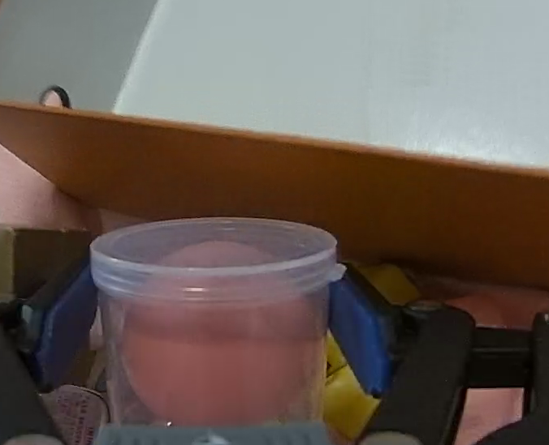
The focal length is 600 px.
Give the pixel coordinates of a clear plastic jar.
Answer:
[213, 331]

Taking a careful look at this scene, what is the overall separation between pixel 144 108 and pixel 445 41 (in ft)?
0.56

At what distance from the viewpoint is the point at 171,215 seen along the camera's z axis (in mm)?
269

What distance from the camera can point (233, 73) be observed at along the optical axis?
32.9 centimetres

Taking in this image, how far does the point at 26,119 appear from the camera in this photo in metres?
0.21

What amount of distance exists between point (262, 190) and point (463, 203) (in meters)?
0.06

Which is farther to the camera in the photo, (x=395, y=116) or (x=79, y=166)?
(x=395, y=116)

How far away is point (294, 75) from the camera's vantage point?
31.7 cm

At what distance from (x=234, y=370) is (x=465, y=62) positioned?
23.0cm

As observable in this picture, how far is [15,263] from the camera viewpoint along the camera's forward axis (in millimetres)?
170

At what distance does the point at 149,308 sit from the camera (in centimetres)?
11.7

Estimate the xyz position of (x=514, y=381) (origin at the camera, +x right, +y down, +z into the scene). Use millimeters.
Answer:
(39, 27, 91)

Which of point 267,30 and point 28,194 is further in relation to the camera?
point 267,30

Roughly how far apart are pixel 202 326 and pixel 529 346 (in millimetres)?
60

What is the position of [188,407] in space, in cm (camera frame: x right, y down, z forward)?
(-1.7, 3.8, 12.0)

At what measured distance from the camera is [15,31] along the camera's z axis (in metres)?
0.25

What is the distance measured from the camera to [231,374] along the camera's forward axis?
4.65 inches
